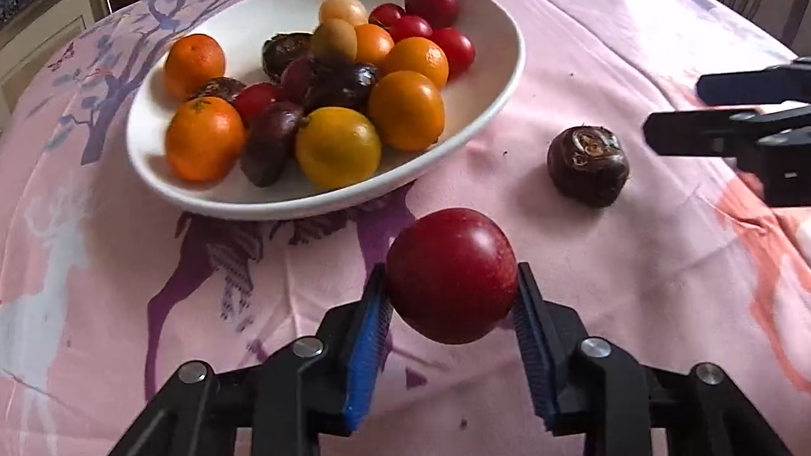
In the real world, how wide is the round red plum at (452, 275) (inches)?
1.5 inches.

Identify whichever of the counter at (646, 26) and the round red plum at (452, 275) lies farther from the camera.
The counter.

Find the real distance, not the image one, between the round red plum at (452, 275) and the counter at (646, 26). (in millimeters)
314 millimeters.

